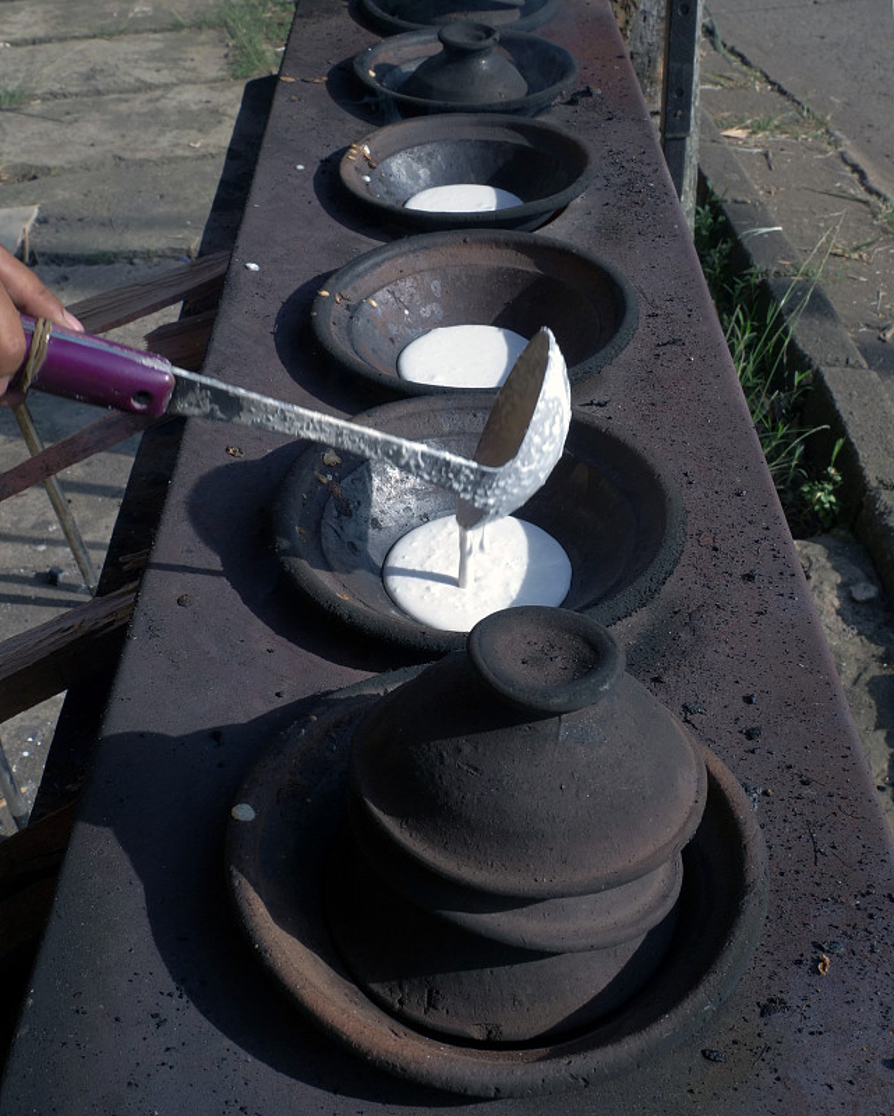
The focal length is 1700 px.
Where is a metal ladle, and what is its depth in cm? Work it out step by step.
Position in the image: (194, 394)
Edges: (27, 368), (558, 448)
Size in the image = √((558 − 27)² + (448 − 368)²) = 537 px
Physical size ≈ 26.1 cm
Distance from the camera = focal length × physical size / size in the image = 1700 × 26.1 / 537 = 82.6 cm
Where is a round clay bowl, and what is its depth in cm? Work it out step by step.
Position in the image: (410, 1052)
Edges: (230, 868), (737, 981)
Size in the image = √((737 − 230)² + (981 − 868)²) = 519 px
Physical size ≈ 21.9 cm
Distance from the camera = focal length × physical size / size in the image = 1700 × 21.9 / 519 = 71.7 cm
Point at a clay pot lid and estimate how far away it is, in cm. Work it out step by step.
Position in the image: (532, 763)
Edges: (356, 747), (705, 780)
Size in the image = √((705 − 356)² + (780 − 747)²) = 351 px
Physical size ≈ 13.8 cm
Distance from the camera = focal length × physical size / size in the image = 1700 × 13.8 / 351 = 66.8 cm
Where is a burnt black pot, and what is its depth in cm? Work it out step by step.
Position in the image: (467, 161)
Edges: (339, 172), (593, 166)
Size in the image = √((593 − 339)² + (172 − 166)²) = 254 px
Physical size ≈ 20.1 cm
Distance from the camera = focal length × physical size / size in the image = 1700 × 20.1 / 254 = 134.5 cm
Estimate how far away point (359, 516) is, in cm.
99.4
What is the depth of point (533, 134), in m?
1.342
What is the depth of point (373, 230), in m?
1.258
